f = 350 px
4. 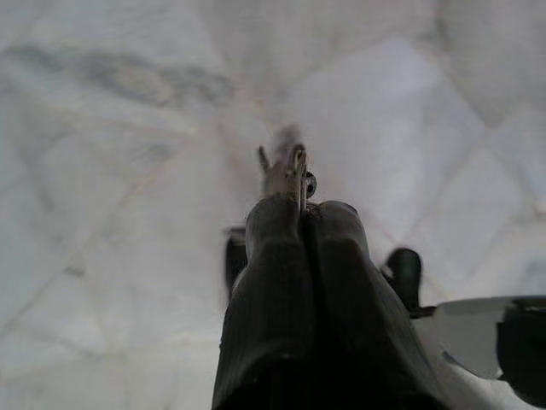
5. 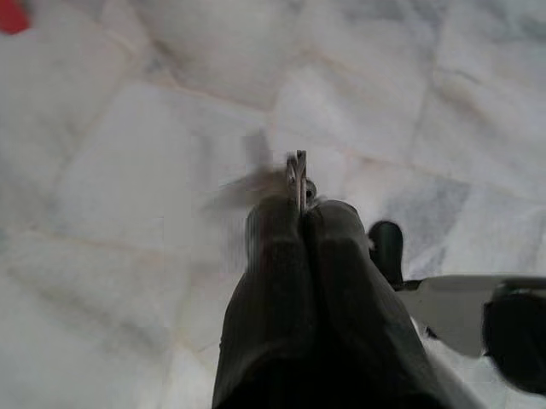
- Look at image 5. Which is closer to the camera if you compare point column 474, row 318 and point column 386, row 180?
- point column 474, row 318
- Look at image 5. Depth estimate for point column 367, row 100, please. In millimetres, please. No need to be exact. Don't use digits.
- six hundred forty-one millimetres
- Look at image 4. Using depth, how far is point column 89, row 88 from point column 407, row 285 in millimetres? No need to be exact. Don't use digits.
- six hundred sixty-two millimetres
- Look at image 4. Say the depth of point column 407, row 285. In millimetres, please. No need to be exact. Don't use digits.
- six hundred thirty-one millimetres
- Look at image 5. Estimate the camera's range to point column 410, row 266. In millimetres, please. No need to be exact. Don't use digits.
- six hundred forty-nine millimetres
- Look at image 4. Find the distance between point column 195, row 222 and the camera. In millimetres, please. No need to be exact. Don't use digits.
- six hundred ten millimetres
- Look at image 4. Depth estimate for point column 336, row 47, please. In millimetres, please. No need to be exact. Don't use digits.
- six hundred twenty-five millimetres
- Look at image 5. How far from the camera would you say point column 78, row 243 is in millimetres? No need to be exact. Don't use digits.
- five hundred eighty-eight millimetres
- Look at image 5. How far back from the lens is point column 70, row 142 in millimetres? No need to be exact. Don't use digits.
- five hundred eighty-nine millimetres
